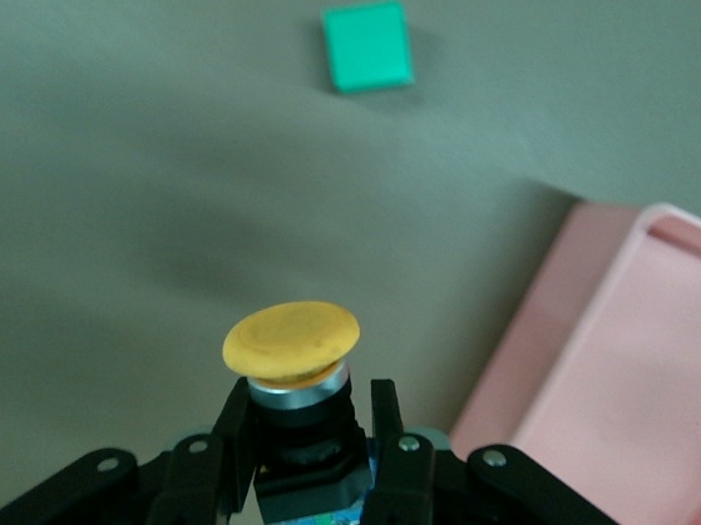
Looking at the green cube, how wide is it? Answer in a sentence. The physical width of the green cube comes out to 5.0 centimeters.
Quick check: how far is the green cube at pixel 365,35 from the pink tray at pixel 613,380? Answer in a sentence. In the real scene, the green cube at pixel 365,35 and the pink tray at pixel 613,380 are separated by 33.5 centimeters, point to point.
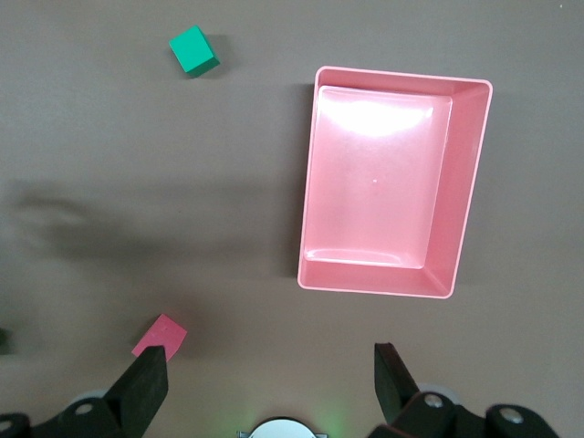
Quick check: how far is the pink tray at pixel 396,137 from the green cube at pixel 195,55? Answer in a sentence. In the real scene, the pink tray at pixel 396,137 and the green cube at pixel 195,55 are separated by 33.6 centimeters, point to point.
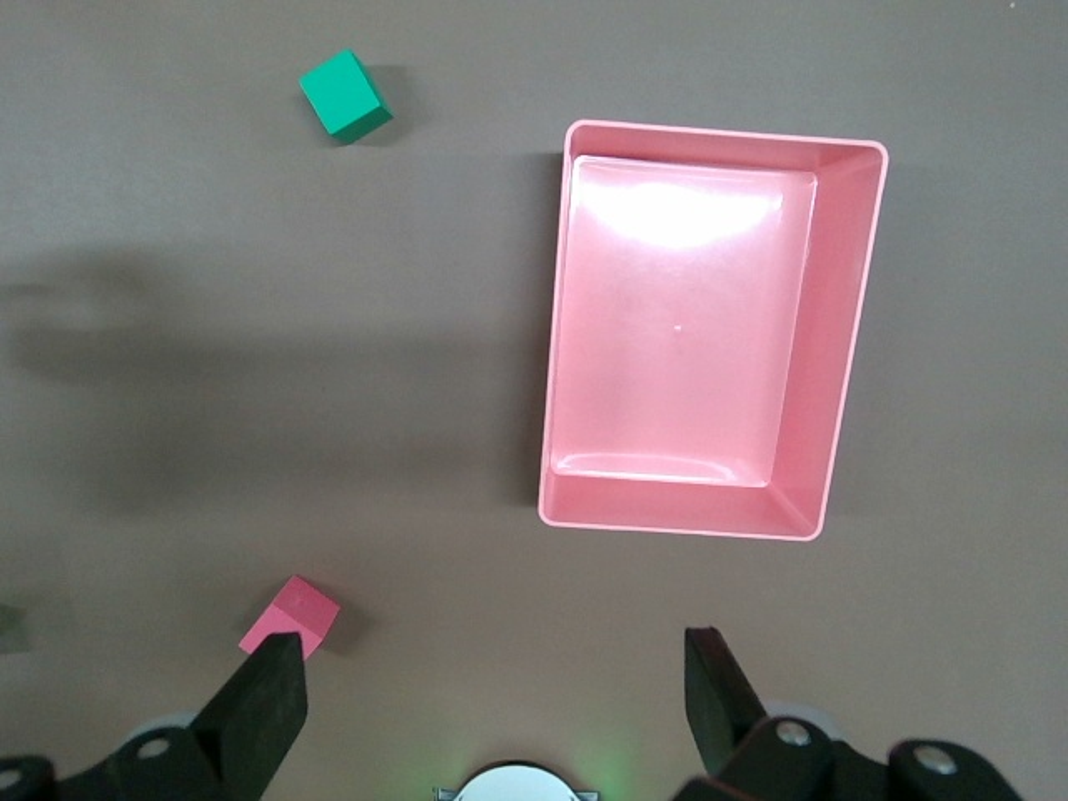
Quick check: how far is the green cube at pixel 346,100 from the pink tray at pixel 713,257? Answer in a sentence. In the real scene, the green cube at pixel 346,100 and the pink tray at pixel 713,257 are separated by 33.9 centimeters, point to point.
